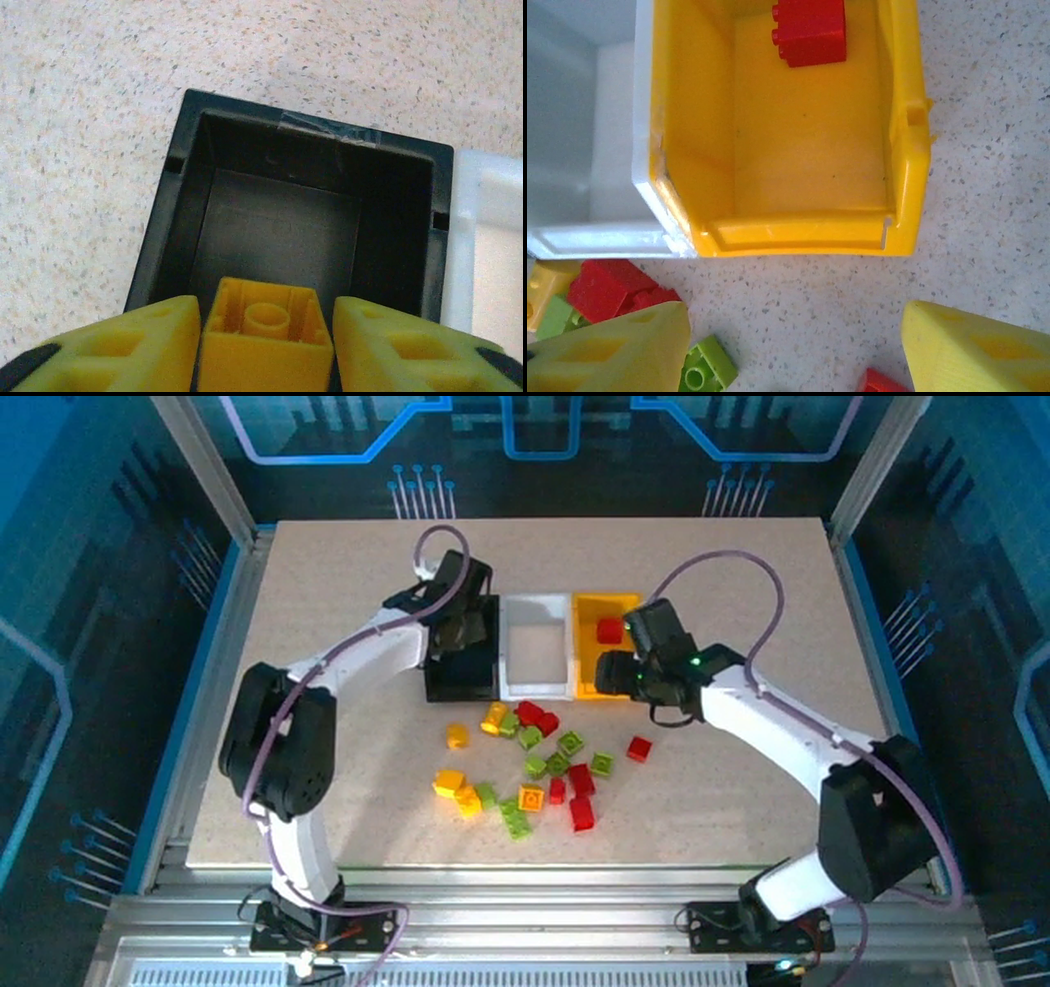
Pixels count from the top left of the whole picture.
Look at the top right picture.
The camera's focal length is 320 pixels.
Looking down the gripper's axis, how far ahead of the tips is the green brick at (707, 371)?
2.3 inches
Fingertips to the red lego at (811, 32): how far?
6.3 inches
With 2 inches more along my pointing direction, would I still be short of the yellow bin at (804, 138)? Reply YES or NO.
YES
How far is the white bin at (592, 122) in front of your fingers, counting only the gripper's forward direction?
7.2 inches
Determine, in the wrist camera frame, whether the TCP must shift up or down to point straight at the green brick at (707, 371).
Down
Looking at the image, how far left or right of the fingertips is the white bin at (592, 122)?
Left: 6.2 inches
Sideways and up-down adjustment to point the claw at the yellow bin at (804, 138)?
Right: 0.3 inches and up: 0.6 inches
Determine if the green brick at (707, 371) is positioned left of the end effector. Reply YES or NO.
YES
